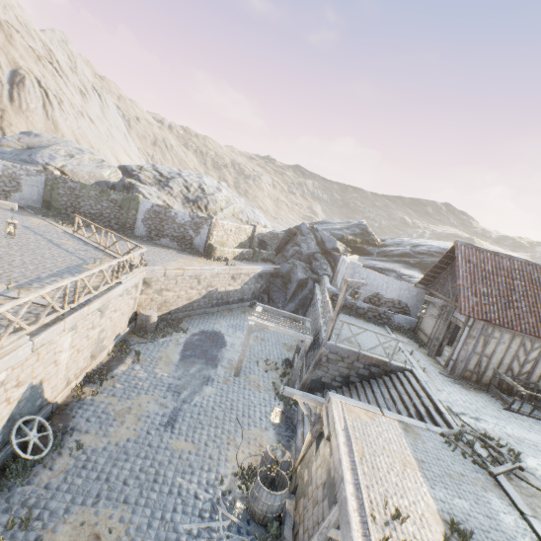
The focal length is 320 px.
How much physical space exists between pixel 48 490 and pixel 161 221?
19.7 m

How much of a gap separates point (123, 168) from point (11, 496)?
99.1ft

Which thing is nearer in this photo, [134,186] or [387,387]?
[387,387]

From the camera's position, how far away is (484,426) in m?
10.6

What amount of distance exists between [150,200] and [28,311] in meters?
16.6

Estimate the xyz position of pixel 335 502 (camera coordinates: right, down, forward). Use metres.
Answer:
(1.42, 5.14, 6.77)

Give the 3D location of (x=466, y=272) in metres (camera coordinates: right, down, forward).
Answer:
(9.24, 0.15, 15.10)

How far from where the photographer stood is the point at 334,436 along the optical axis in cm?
793

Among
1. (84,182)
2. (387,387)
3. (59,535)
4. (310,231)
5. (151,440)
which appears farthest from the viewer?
(310,231)

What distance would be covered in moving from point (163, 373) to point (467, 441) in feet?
38.2

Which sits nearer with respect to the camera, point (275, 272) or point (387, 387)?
point (387, 387)

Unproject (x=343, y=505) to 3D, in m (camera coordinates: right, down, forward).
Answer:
(1.40, 4.57, 5.94)

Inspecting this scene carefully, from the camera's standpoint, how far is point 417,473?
736 cm

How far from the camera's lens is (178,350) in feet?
53.1

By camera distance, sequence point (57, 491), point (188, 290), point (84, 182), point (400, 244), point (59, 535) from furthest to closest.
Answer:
point (400, 244) > point (84, 182) > point (188, 290) > point (57, 491) > point (59, 535)

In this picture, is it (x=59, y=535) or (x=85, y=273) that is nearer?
(x=59, y=535)

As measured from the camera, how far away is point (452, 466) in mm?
8013

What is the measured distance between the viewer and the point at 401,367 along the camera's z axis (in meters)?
14.0

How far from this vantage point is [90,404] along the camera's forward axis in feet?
35.6

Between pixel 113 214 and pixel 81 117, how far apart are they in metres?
42.6

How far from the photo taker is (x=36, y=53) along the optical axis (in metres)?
54.3

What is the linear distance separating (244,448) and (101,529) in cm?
488

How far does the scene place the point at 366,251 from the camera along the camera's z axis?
34.7 metres
